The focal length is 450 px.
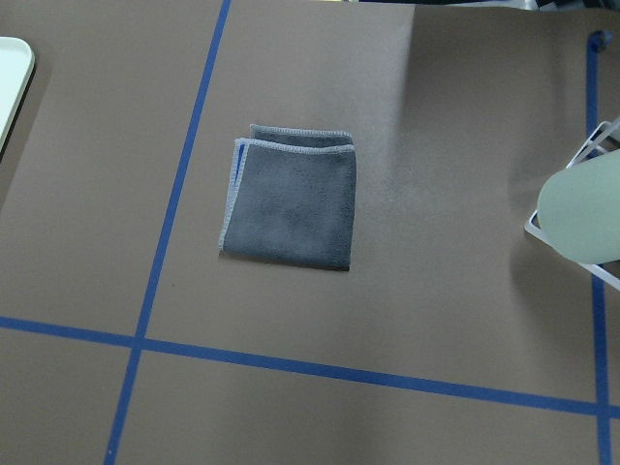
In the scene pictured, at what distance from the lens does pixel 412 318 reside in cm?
39.8

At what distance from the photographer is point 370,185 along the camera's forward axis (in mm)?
438

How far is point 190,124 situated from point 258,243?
0.521 feet

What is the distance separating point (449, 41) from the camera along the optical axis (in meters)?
0.478

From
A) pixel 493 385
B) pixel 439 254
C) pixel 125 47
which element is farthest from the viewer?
pixel 125 47

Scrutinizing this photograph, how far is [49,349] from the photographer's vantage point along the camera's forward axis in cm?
41.9

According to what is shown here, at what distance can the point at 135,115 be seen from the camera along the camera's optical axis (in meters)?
0.486

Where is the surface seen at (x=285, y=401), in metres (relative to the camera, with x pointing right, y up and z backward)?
(-0.022, -0.147, -0.387)

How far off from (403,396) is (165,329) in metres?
0.222

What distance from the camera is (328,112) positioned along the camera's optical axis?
466 millimetres

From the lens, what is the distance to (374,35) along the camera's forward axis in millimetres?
490

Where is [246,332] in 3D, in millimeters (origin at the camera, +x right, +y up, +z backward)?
(-59, -92, -407)

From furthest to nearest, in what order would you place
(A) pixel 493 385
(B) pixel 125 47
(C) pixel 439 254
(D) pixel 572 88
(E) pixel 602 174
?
(B) pixel 125 47 → (D) pixel 572 88 → (C) pixel 439 254 → (A) pixel 493 385 → (E) pixel 602 174

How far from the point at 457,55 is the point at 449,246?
209 mm

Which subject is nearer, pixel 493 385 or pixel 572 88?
pixel 493 385

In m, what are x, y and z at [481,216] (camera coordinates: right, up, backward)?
(0.160, 0.014, -0.419)

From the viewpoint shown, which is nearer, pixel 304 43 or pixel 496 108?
pixel 496 108

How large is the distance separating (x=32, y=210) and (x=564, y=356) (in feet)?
1.723

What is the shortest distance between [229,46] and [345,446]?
16.75 inches

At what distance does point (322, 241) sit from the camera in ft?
1.363

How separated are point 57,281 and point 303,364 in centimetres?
25.5

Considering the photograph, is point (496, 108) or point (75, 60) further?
point (75, 60)

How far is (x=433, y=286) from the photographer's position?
0.404 meters
